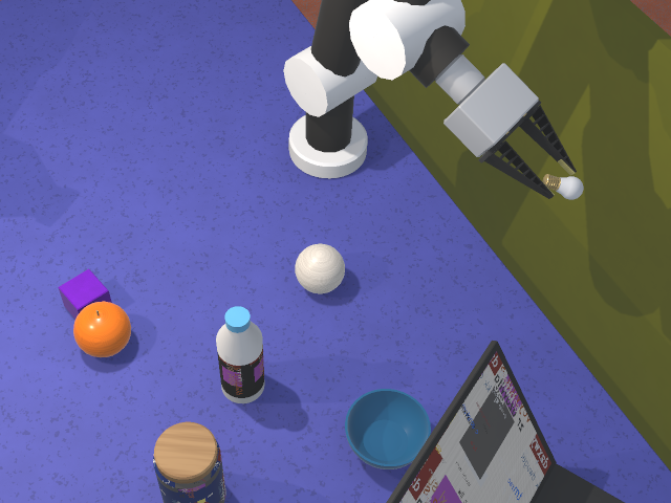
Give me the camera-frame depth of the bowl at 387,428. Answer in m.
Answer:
approx. 1.23 metres
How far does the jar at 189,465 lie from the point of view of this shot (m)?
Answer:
approx. 1.05 metres
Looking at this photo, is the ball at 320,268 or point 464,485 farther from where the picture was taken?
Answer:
the ball at 320,268
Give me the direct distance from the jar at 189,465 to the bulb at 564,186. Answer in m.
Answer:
approx. 0.55 metres
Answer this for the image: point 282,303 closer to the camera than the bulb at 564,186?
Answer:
no
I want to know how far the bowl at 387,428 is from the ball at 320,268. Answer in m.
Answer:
approx. 0.24 metres
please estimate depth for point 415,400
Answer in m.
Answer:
approx. 1.21 metres
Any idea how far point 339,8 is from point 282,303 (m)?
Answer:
approx. 0.41 metres
